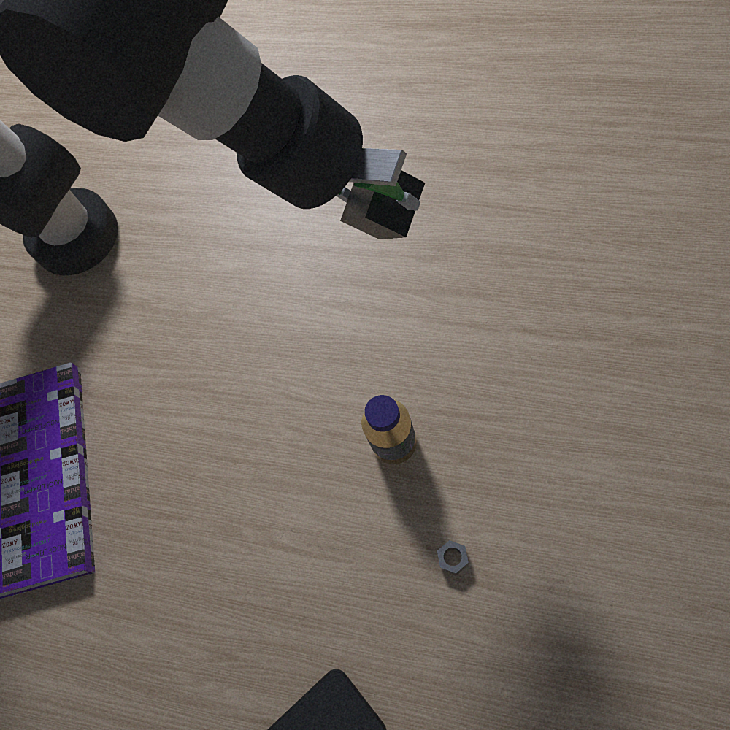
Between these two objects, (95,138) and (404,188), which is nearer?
(404,188)

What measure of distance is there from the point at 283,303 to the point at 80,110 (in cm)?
44.3

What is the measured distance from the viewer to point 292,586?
0.682 metres

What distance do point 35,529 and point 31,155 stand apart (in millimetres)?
383

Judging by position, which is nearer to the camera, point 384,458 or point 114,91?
point 114,91

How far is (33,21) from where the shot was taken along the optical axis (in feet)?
1.042

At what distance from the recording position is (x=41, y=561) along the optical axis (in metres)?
0.711

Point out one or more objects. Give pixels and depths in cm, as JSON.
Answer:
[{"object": "nut", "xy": [447, 548], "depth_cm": 66.0}]

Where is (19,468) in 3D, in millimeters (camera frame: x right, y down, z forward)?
(-358, 107, 756)

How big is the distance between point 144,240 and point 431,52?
16.85 inches

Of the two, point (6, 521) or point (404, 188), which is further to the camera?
point (6, 521)

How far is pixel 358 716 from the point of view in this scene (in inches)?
24.46

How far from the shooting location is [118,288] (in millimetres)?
852

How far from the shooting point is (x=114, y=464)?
76.2 cm

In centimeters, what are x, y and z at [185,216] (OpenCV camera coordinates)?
(-21.6, -17.9, 87.9)

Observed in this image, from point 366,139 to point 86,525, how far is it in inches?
21.15

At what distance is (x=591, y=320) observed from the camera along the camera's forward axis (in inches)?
29.16

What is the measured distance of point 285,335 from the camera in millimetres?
791
